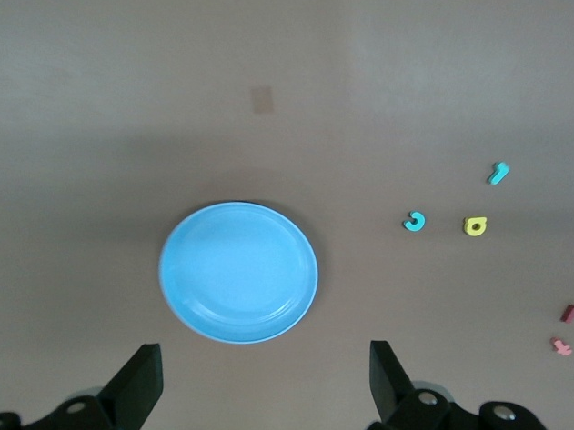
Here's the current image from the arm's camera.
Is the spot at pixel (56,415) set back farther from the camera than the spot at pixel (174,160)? no
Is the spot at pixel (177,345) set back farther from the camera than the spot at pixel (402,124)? yes
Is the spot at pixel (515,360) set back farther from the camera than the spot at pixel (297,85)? yes
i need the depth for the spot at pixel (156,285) around 473 mm
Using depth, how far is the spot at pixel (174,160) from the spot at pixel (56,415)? around 353 mm
